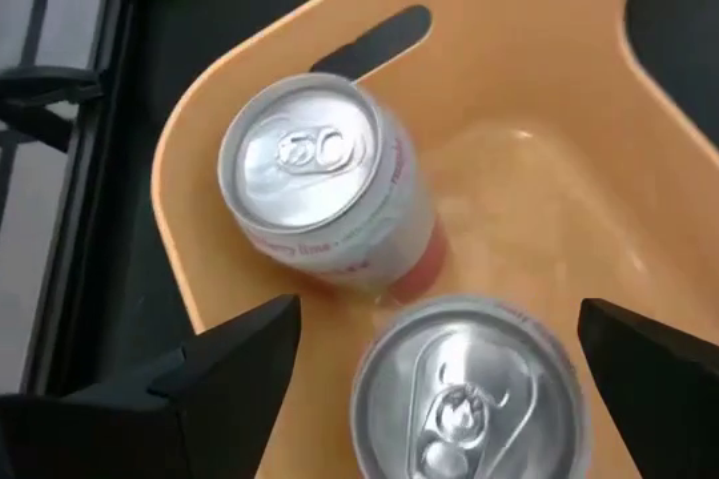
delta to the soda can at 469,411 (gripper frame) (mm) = right: 6 / down: 19 / back: 12
